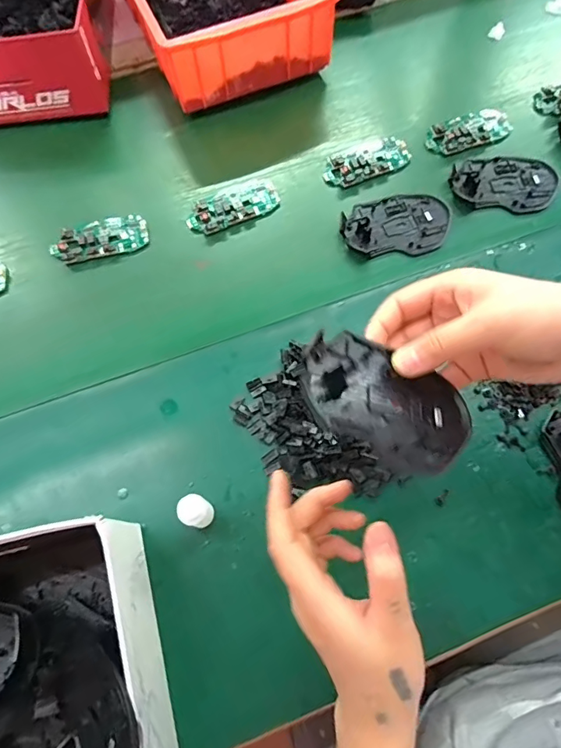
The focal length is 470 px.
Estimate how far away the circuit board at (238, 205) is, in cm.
49.7
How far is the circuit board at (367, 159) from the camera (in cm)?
51.8
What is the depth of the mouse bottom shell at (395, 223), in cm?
48.5
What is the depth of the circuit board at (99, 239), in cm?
48.5
